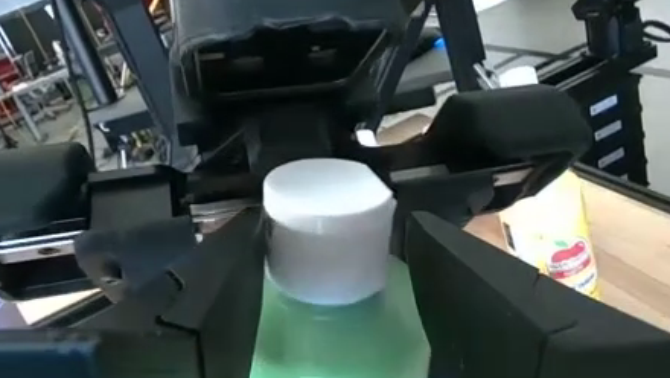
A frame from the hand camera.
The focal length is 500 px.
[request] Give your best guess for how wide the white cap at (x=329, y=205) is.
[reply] 2.4 cm
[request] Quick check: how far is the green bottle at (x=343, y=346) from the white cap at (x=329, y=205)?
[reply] 2.8 cm
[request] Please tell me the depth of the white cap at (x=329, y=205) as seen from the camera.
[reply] 9.8 cm
